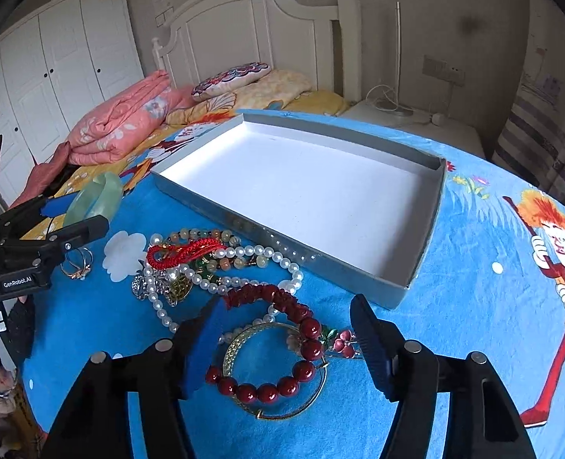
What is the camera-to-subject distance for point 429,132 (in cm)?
62.2

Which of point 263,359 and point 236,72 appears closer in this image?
point 263,359

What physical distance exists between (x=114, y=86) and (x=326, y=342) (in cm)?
242.1

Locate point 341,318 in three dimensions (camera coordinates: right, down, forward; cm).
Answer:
(3.8, 5.7, 14.3)

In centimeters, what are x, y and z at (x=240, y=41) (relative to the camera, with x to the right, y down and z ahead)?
(-22.5, -100.1, 95.9)

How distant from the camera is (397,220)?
19.1 cm

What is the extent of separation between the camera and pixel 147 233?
0.737 ft

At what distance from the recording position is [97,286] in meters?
0.184

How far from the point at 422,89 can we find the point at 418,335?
39.01 inches

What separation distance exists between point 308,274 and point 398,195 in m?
0.124

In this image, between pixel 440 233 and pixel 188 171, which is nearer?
pixel 440 233

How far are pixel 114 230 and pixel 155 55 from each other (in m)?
1.919

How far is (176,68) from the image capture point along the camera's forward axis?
1330 mm

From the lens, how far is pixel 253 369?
126 mm

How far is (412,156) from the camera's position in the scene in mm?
223

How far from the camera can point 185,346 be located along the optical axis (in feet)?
0.234

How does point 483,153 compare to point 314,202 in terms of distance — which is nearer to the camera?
point 314,202

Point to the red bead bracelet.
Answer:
(283, 344)
